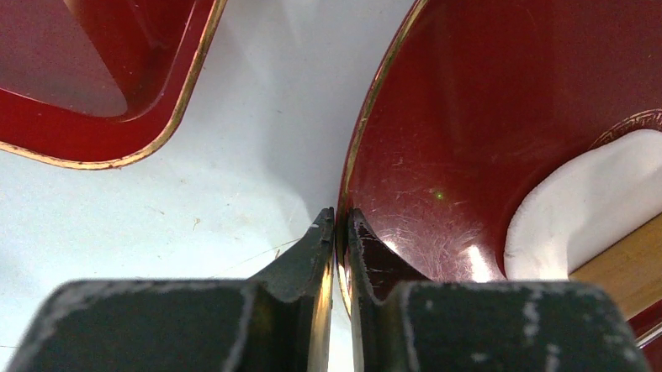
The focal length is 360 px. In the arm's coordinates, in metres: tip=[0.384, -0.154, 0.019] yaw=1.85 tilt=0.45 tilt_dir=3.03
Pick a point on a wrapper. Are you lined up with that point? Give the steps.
Wrapper: pixel (608, 191)
Going straight down, the gripper lands at: (338, 211)
Offset right in the image ≈ 0.131 m
Offset up in the image ≈ -0.003 m
Image right, in the arm's axes = (cos(yaw), sin(yaw)) = (cos(1.85), sin(1.85)) = (-0.276, 0.961)
Image up, in the arm's axes = (-sin(yaw), cos(yaw)) = (-0.961, -0.276)
Move = offset right × image right + offset up × image up = 0.131 × (-0.276, 0.961) + (-0.003) × (-0.961, -0.276) = (-0.033, 0.127) m
Goal = tip + move = (0.384, -0.154) + (-0.033, 0.127) = (0.351, -0.027) m
Length of the move = √((-0.033)² + 0.127²) = 0.131 m
Lined up (within 0.02 m)? 0.131 ≥ 0.02, so no
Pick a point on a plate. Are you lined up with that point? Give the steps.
Plate: pixel (489, 95)
Going straight down, the gripper lands at: (338, 211)
Offset right in the image ≈ 0.059 m
Offset up in the image ≈ 0.047 m
Image right, in the arm's axes = (cos(yaw), sin(yaw)) = (cos(1.85), sin(1.85)) = (-0.276, 0.961)
Image up, in the arm's axes = (-sin(yaw), cos(yaw)) = (-0.961, -0.276)
Move = offset right × image right + offset up × image up = 0.059 × (-0.276, 0.961) + 0.047 × (-0.961, -0.276) = (-0.061, 0.044) m
Goal = tip + move = (0.384, -0.154) + (-0.061, 0.044) = (0.323, -0.110) m
Length of the move = √((-0.061)² + 0.044²) = 0.075 m
Lined up (within 0.02 m)? 0.075 ≥ 0.02, so no
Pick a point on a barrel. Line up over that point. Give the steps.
Barrel: pixel (649, 250)
Going straight down, the gripper lands at: (338, 211)
Offset right in the image ≈ 0.161 m
Offset up in the image ≈ -0.038 m
Image right, in the arm's axes = (cos(yaw), sin(yaw)) = (cos(1.85), sin(1.85)) = (-0.276, 0.961)
Image up, in the arm's axes = (-sin(yaw), cos(yaw)) = (-0.961, -0.276)
Move = offset right × image right + offset up × image up = 0.161 × (-0.276, 0.961) + (-0.038) × (-0.961, -0.276) = (-0.008, 0.165) m
Goal = tip + move = (0.384, -0.154) + (-0.008, 0.165) = (0.376, 0.011) m
Length of the move = √((-0.008)² + 0.165²) = 0.165 m
Lined up to begin with (within 0.02 m)? 0.165 ≥ 0.02, so no
